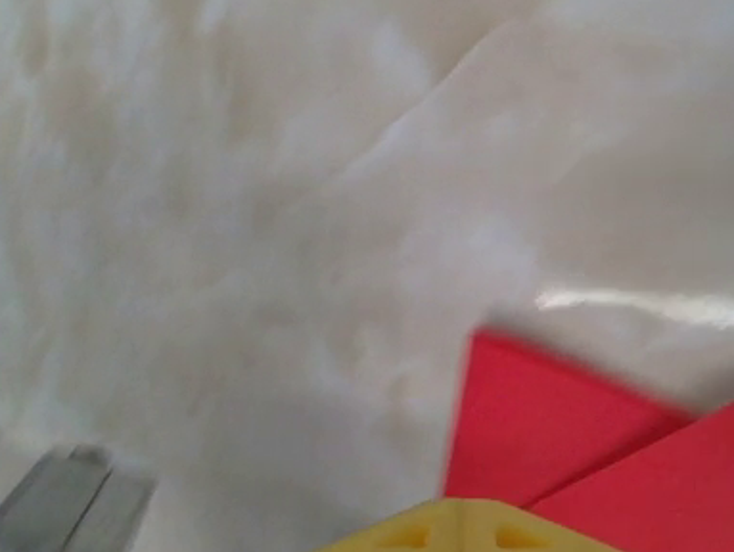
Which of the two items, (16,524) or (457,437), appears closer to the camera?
(16,524)

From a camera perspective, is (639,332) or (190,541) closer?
(639,332)

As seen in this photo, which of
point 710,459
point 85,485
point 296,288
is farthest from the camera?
point 296,288

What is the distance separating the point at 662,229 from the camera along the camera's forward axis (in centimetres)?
13.2

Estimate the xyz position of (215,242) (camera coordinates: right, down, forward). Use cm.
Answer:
(-4.7, -1.1, 24.3)

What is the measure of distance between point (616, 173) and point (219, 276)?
141 mm

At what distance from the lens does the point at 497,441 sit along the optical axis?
160mm

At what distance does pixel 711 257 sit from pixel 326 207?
105mm

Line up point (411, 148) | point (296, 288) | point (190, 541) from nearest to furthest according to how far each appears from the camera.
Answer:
point (411, 148) → point (296, 288) → point (190, 541)

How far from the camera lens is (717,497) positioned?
0.123m

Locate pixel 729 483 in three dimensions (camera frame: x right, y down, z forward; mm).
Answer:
(61, 35, 122)

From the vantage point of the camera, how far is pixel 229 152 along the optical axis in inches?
9.26

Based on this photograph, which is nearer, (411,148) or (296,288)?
(411,148)

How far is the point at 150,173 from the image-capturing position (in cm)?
27.2

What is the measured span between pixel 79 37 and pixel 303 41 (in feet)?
0.483

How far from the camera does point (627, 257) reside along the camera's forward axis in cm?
13.7

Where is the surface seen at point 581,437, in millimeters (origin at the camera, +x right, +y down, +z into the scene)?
(42, 32, 144)

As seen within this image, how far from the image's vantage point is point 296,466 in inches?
8.53

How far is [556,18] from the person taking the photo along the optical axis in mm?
146

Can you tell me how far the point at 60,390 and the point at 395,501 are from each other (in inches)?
8.04

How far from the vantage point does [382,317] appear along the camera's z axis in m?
0.188

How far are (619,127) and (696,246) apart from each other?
0.089 feet

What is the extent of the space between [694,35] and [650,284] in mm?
45
